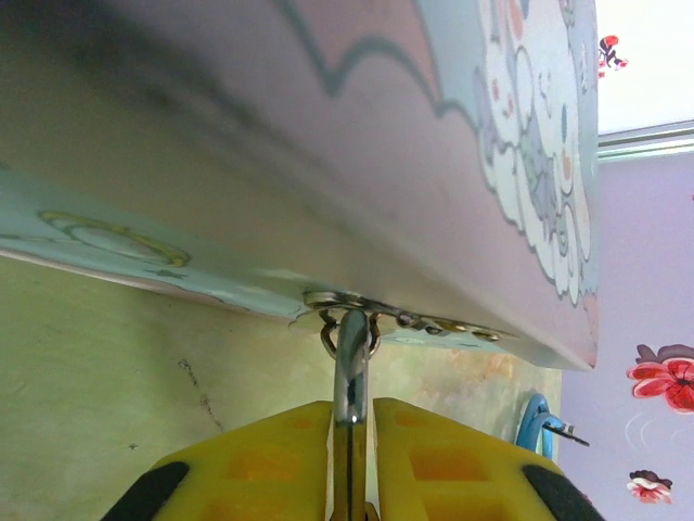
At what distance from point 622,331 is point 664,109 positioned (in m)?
0.330

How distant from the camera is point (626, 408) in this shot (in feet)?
1.844

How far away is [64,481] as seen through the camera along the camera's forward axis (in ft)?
0.254

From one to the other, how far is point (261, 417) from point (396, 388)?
8.0 cm

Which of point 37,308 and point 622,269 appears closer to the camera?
point 37,308

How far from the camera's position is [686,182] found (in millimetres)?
626

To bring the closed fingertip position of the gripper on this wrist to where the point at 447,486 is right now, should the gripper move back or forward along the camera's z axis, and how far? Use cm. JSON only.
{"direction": "back", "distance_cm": 3.7}

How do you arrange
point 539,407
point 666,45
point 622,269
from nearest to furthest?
point 539,407
point 666,45
point 622,269

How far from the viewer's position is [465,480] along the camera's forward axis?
0.210 feet

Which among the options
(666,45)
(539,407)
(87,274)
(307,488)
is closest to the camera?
(307,488)

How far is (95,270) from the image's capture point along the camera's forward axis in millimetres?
77

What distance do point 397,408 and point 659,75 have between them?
69.0cm

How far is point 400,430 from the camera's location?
2.91 inches

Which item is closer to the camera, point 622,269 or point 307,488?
point 307,488

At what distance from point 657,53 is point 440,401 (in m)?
0.577

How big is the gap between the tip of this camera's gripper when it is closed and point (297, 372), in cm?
3.9

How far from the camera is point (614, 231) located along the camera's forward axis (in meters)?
0.654

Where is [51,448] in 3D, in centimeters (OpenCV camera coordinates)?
(-5.3, 3.4, 7.6)

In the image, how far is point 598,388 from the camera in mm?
587

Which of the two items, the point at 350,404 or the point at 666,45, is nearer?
the point at 350,404

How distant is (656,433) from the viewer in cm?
53.6

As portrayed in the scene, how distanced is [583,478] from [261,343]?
61.2 cm

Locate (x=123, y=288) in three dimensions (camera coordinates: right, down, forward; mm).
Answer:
(-46, 6, 86)

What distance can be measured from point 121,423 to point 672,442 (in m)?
0.660

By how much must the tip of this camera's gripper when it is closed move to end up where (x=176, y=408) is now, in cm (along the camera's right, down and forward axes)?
(-4.0, 0.4, 0.1)

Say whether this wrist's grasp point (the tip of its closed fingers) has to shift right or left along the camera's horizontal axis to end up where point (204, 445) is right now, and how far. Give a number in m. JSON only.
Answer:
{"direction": "left", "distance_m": 0.024}

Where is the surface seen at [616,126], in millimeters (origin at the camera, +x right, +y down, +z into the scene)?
(425, -211, 665)
